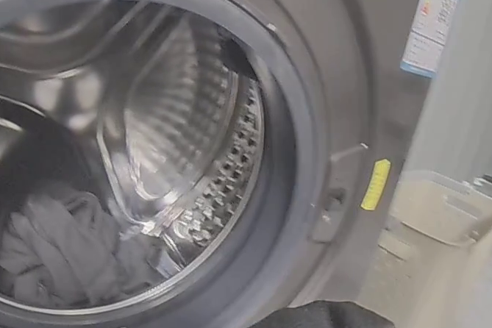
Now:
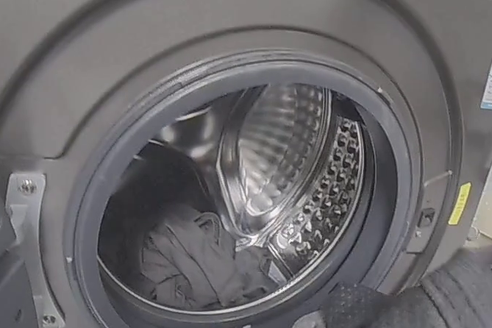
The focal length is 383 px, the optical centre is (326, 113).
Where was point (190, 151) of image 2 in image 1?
[68, 121]
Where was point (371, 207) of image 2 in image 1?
[269, 184]
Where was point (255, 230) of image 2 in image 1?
[147, 216]
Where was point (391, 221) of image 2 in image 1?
[292, 201]
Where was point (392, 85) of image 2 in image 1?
[291, 25]
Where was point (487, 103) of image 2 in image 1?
[409, 65]
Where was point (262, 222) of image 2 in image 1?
[156, 207]
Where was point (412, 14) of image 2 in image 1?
out of view
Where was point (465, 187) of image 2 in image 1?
[382, 164]
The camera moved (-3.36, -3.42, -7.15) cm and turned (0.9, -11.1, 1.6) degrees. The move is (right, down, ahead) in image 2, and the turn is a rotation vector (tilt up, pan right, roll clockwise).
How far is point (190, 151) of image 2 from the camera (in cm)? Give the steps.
Same point in image 1: (68, 121)
Lens distortion: too large to triangulate
Depth: about 55.3 cm
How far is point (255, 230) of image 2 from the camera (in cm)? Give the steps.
Same point in image 1: (147, 216)
Lens distortion: too large to triangulate
Depth: about 66.1 cm
